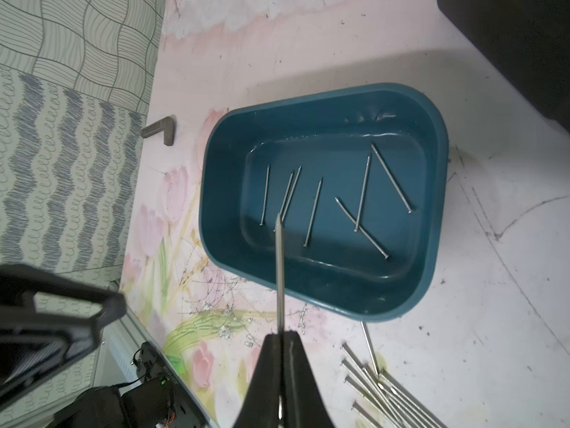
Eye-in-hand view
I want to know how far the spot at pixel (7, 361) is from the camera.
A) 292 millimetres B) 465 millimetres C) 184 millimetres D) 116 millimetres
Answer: D)
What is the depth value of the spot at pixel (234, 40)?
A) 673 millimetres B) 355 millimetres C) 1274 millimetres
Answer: B)
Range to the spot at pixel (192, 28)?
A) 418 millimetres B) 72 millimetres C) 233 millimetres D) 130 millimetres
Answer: A)
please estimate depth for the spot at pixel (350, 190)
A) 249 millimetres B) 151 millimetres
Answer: A)
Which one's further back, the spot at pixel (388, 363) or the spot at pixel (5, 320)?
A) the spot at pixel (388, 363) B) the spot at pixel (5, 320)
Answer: A)
